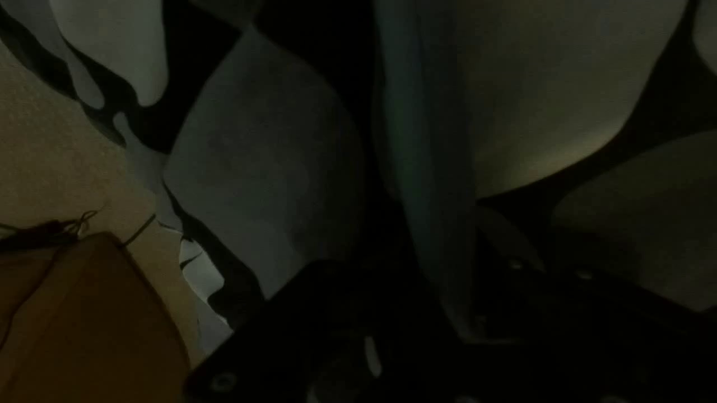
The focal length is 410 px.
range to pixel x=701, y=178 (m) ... 0.13
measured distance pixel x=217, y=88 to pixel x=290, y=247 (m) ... 0.06
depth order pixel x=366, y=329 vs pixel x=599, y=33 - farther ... pixel x=366, y=329
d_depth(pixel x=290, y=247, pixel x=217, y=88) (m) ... 0.03
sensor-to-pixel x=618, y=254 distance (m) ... 0.14
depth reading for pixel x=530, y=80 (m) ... 0.11
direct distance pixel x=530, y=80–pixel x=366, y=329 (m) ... 0.08
